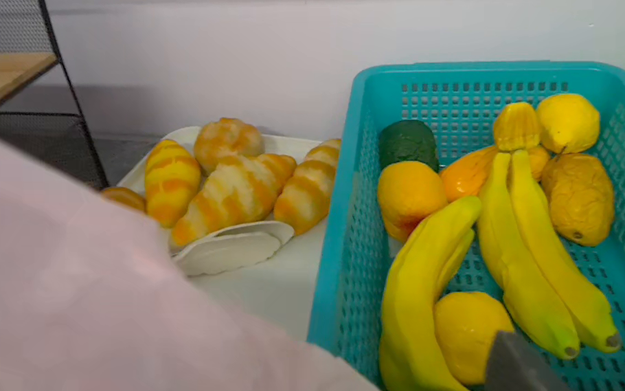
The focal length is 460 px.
- how much farther is pixel [103, 38] compared to pixel [611, 165]
I need it in inches. Answer in JSON.
- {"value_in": 6.3}
- how much farther is pixel [594, 42] compared to pixel [52, 388]
I need it in inches. Answer in JSON.
- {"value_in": 13.7}
- how much farther is pixel [207, 116] compared to pixel [501, 77]
I need it in inches. Answer in JSON.
- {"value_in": 6.4}
- Let me check the distance from pixel [501, 77] to pixel [186, 4]. I need it in inches. Answer in JSON.
- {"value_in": 14.5}
- What distance separates pixel [186, 4] from the camera (inches)? Answer in JSON.
- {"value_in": 20.9}
